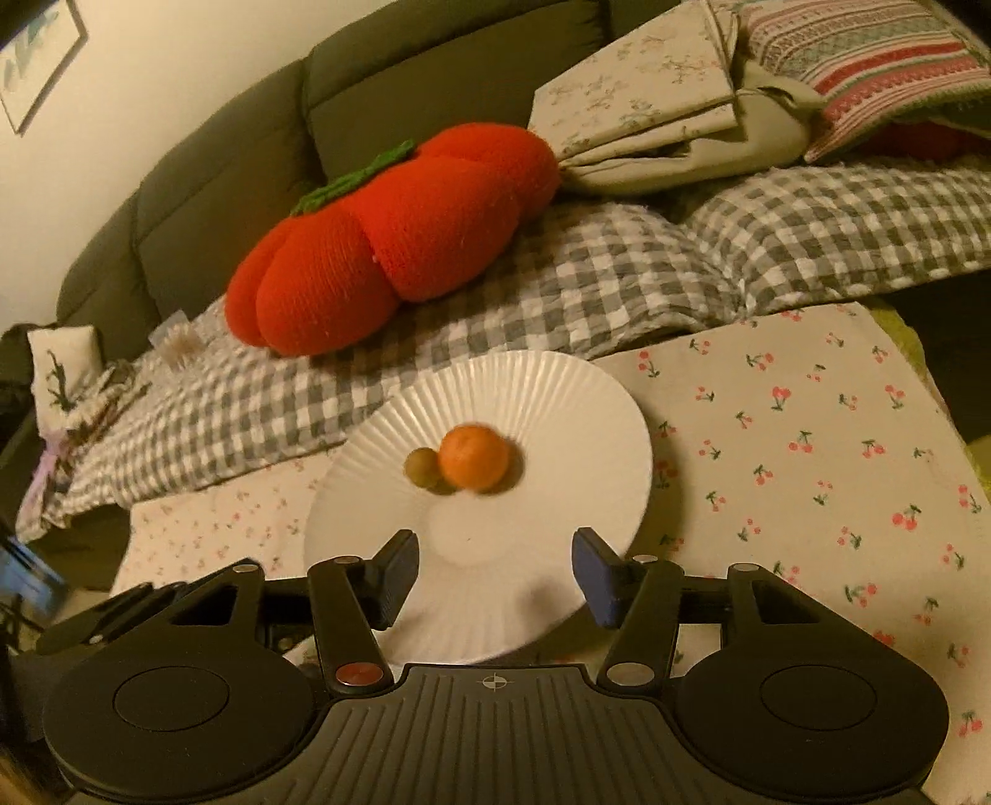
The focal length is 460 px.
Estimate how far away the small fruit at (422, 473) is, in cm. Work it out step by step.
Actual size ≈ 2.6 cm
Endpoints: (416, 449), (427, 489)
Apparent size = √((427 − 416)² + (489 − 449)²) = 41 px
Depth = focal length × actual size / apparent size = 460 × 2.6 / 41 = 29.2 cm
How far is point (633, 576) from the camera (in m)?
0.095
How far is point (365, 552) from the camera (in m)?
0.267
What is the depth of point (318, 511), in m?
0.283
